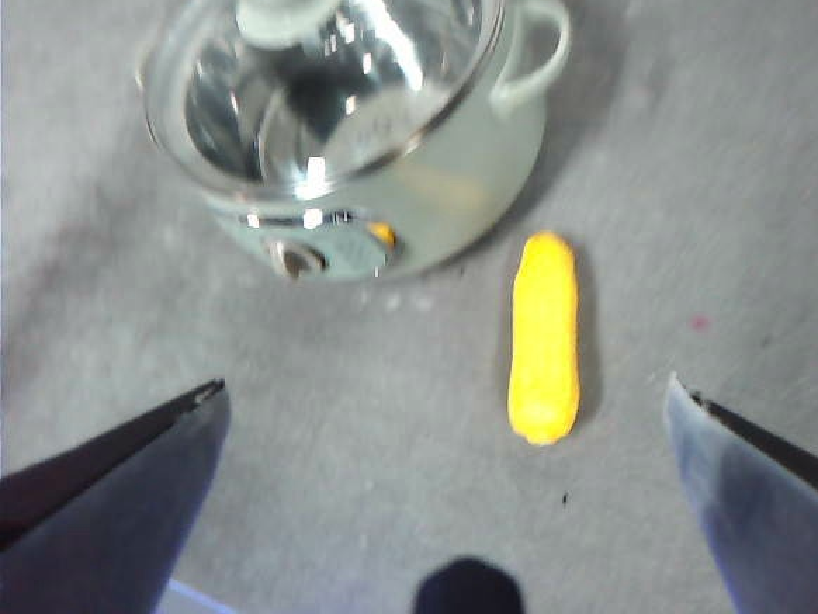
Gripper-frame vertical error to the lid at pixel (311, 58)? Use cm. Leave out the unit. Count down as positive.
-5.1
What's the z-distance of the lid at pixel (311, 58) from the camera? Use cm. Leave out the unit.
48.3
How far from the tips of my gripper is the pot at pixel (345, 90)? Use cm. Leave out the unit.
42.7
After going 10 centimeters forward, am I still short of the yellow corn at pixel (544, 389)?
yes
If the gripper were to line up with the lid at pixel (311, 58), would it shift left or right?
left
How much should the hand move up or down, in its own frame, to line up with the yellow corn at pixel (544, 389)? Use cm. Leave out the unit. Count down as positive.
11.8
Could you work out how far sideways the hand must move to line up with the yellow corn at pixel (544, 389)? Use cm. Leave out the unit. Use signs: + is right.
4.7
